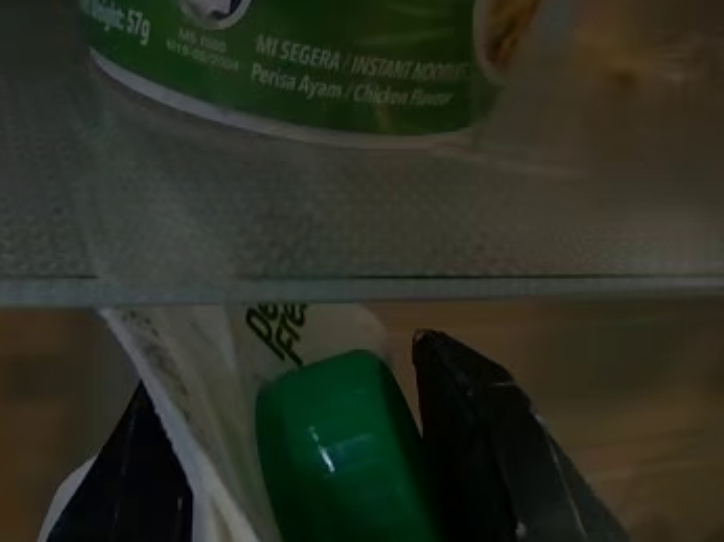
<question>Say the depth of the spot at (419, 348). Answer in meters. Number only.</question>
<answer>0.098</answer>
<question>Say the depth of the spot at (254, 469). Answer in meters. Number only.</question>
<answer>0.079</answer>
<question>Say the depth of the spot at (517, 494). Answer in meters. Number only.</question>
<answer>0.075</answer>
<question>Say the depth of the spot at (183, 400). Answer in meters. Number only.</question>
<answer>0.077</answer>
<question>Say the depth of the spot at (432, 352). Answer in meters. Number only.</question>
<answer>0.095</answer>
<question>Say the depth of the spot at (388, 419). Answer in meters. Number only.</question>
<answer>0.083</answer>
